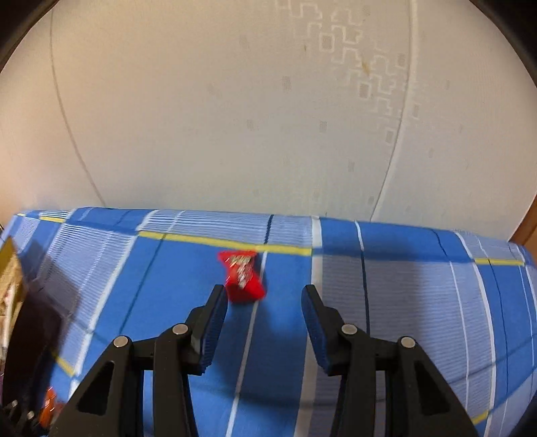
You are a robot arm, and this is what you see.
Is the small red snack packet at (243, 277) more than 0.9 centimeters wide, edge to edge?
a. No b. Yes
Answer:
b. Yes
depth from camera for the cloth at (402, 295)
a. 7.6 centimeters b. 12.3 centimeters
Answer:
b. 12.3 centimeters
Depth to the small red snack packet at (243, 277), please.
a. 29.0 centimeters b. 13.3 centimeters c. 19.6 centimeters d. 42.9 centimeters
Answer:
b. 13.3 centimeters
